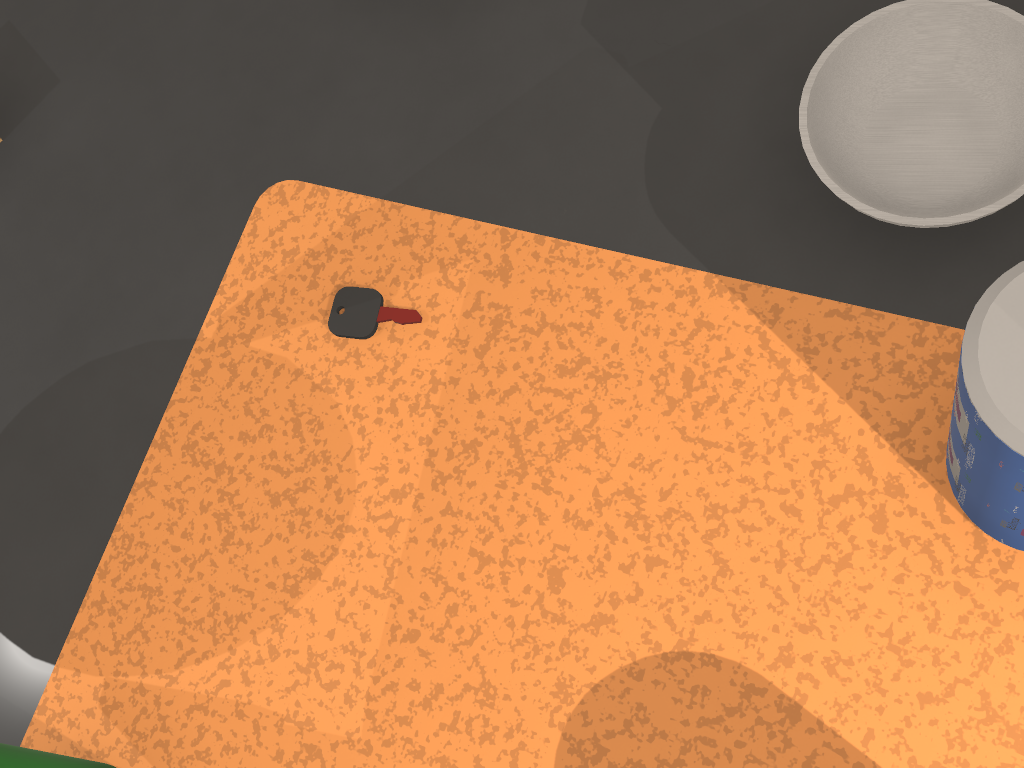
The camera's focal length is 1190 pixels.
> If I drew a straight line from the spot at (221, 717) to the bowl at (921, 112), how long would it be (cm)? Format: JSON
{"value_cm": 37.6}
> Less than 110 centimetres from the camera: is that where the key at (364, 313) is? Format: JSON
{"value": true}
> Can you tell how far the bowl at (921, 112) is from the camera (cm)? Format: JSON
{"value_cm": 47.7}
> The spot at (777, 299) is how far from the camera (cm)? Format: JSON
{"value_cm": 47.5}
> Distance of the spot at (969, 8) from the lens (cm)? Format: JSON
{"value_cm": 45.9}
> how far away is the spot at (954, 219) from the camera in this shot
I need it in cm. Format: JSON
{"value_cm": 43.3}
> What is the distance between the spot at (777, 299) and the key at (364, 313), measured point to point (cm)? Format: JSON
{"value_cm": 17.9}
